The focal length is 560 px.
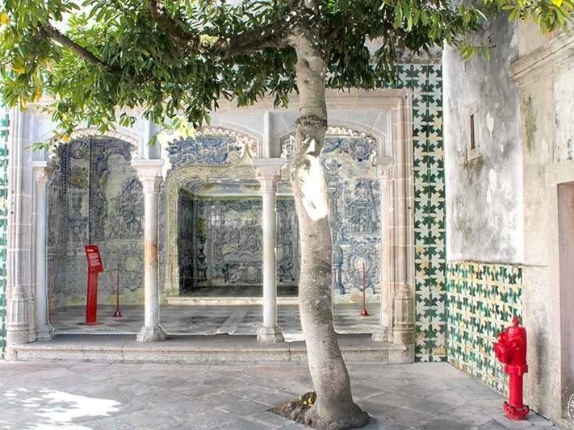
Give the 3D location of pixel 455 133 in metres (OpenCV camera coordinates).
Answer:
(1.89, -0.91, 6.24)

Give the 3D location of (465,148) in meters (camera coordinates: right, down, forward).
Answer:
(1.90, -0.71, 5.92)

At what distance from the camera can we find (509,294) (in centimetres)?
493

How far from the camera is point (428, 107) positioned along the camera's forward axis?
21.9 ft

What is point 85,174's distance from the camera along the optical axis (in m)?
11.5

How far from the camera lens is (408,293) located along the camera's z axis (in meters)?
6.51

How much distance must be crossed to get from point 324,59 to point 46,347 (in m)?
4.70

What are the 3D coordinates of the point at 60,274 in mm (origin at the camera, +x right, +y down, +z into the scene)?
(-4413, 1162, 10847)

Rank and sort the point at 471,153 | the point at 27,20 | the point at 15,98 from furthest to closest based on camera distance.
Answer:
1. the point at 471,153
2. the point at 15,98
3. the point at 27,20

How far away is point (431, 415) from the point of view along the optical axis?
4421 millimetres

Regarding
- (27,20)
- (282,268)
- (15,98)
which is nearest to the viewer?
(27,20)

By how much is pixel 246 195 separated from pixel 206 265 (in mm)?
2093

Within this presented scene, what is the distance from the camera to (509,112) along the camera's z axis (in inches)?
195

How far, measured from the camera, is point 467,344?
5.85 metres

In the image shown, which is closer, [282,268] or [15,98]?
[15,98]

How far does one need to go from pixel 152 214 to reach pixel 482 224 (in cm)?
396

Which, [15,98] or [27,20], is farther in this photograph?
[15,98]

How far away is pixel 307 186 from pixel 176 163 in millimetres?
8380

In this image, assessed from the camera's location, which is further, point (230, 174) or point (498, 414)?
point (230, 174)

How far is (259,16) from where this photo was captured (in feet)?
15.3

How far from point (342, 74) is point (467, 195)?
1992 millimetres

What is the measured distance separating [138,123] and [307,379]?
12.4 ft

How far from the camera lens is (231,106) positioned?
6954 millimetres
